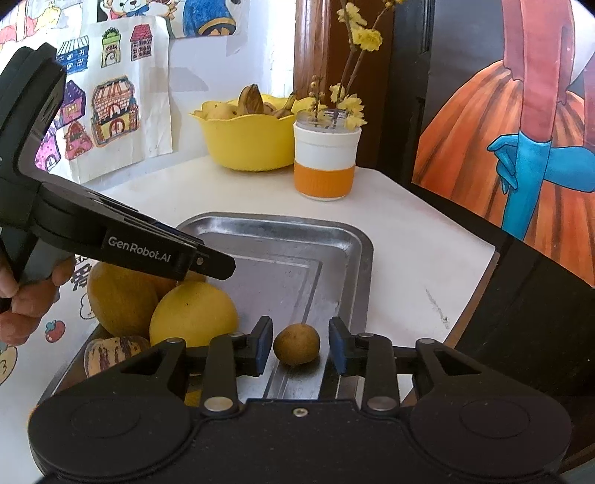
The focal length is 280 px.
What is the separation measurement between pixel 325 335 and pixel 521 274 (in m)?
0.562

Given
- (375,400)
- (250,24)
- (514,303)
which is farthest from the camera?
(514,303)

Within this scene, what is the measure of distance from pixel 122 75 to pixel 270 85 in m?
0.295

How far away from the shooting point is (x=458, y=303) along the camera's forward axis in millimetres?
218

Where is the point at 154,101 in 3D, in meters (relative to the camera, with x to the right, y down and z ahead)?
(-0.236, -0.250, 0.349)

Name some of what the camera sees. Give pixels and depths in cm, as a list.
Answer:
- striped pale fruit (111, 353): 11.9 cm
- yellow bowl (249, 141): 34.3 cm
- metal tray (334, 238): 26.0 cm
- small round brown fruit (296, 343): 15.4 cm
- white-and-orange jar (323, 160): 30.6 cm

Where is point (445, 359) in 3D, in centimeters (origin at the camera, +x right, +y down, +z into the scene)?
(4.7, 3.3, 7.6)

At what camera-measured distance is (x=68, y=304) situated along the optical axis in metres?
0.195

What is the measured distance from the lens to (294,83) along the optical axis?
44.2cm

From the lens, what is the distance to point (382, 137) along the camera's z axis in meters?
0.603

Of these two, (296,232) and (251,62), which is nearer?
(296,232)

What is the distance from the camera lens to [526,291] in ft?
1.581

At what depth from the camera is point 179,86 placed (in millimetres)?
368

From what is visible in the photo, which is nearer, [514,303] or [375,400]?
[375,400]

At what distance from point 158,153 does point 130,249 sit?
387 mm

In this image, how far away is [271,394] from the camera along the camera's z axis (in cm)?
15.3

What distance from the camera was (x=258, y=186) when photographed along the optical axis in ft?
1.216

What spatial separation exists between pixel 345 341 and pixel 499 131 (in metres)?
0.542
